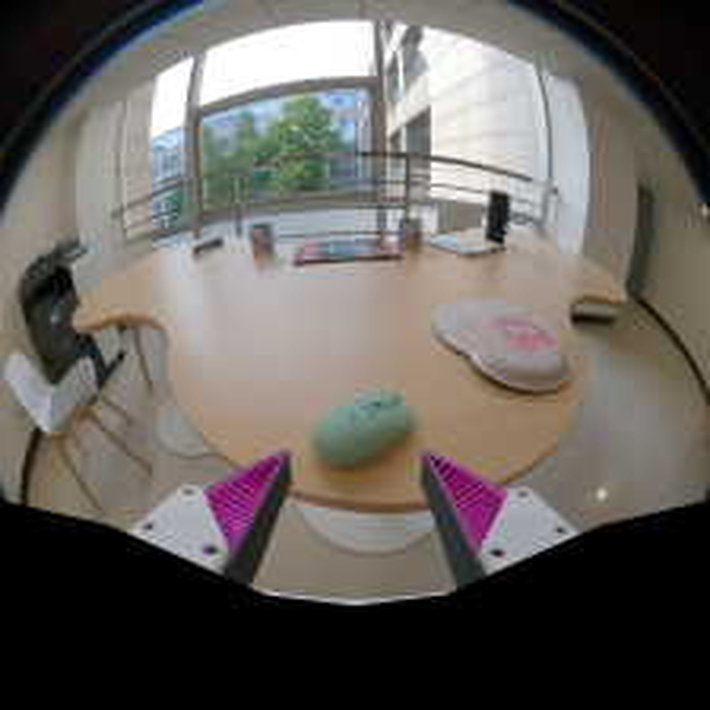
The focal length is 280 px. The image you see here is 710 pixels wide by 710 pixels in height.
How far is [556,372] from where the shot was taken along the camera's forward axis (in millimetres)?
301

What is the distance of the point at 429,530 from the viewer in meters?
0.788

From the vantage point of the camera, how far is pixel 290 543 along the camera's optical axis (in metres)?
0.778

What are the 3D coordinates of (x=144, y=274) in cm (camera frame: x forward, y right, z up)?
(78.2, -79.8, 30.2)

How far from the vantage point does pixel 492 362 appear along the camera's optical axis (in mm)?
317

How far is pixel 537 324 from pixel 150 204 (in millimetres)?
2959

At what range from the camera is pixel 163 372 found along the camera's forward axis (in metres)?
1.548

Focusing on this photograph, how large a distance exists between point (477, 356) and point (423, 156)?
196.4cm

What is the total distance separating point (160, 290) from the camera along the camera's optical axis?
614mm

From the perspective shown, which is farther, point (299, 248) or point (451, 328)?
point (299, 248)

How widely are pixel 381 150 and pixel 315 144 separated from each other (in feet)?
1.651

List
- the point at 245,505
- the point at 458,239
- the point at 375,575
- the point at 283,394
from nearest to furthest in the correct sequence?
the point at 245,505, the point at 283,394, the point at 375,575, the point at 458,239

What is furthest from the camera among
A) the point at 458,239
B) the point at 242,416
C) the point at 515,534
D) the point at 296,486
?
the point at 458,239

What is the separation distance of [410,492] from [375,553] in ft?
2.500

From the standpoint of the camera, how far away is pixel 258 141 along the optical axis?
1550 mm

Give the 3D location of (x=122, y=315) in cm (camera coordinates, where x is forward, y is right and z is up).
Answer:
(51.3, -60.2, 10.0)

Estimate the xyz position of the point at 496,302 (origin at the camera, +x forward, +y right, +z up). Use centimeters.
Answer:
(48.0, 27.0, 9.9)

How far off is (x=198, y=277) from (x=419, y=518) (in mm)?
1040

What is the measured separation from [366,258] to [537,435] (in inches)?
22.49

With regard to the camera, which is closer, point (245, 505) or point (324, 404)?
point (245, 505)

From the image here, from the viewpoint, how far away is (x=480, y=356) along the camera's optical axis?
1.095 feet

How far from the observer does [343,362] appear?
1.148 feet

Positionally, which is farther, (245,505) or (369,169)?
(369,169)
